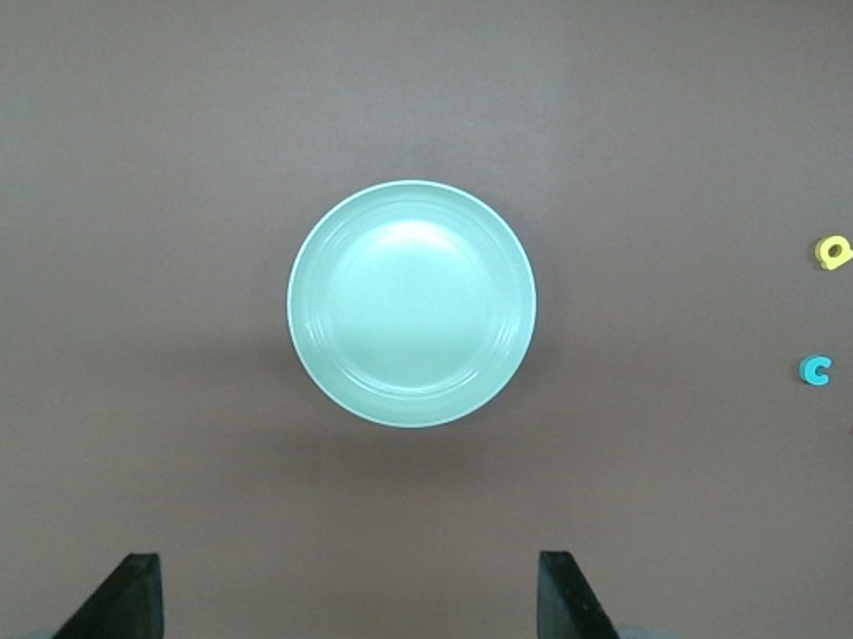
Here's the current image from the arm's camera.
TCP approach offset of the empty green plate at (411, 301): 0.370 metres
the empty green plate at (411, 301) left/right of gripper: right
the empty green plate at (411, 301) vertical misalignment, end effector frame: up: 0.049 metres
